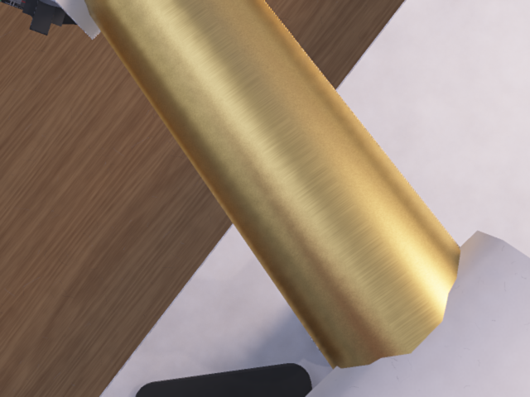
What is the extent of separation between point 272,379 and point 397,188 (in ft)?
2.031

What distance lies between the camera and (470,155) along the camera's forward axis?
0.894m

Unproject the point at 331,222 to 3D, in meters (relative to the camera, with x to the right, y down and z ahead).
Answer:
(0.027, 0.010, 0.286)

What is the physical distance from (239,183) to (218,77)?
0.047 metres

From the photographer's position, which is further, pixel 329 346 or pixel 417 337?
pixel 329 346

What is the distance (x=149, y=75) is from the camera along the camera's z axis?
13.08 inches

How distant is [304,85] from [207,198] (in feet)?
4.162

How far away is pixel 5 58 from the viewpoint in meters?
1.582

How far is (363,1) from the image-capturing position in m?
1.587

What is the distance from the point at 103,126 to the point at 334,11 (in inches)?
22.63

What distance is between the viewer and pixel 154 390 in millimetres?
872

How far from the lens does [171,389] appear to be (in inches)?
34.33

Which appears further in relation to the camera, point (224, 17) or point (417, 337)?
point (224, 17)

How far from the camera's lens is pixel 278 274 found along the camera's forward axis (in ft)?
0.998

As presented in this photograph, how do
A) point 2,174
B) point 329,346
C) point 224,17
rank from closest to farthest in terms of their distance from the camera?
point 329,346 < point 224,17 < point 2,174

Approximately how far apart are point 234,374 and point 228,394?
1.04 inches

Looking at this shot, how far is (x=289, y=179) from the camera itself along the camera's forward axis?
11.55 inches

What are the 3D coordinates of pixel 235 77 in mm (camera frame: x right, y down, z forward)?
(-13, -53, 308)

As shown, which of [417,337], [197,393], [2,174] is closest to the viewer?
[417,337]

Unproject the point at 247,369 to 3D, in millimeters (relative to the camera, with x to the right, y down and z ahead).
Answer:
(-22, 211, 877)

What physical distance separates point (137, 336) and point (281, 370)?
752 mm

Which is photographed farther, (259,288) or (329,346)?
(259,288)

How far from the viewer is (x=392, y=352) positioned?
27.3cm
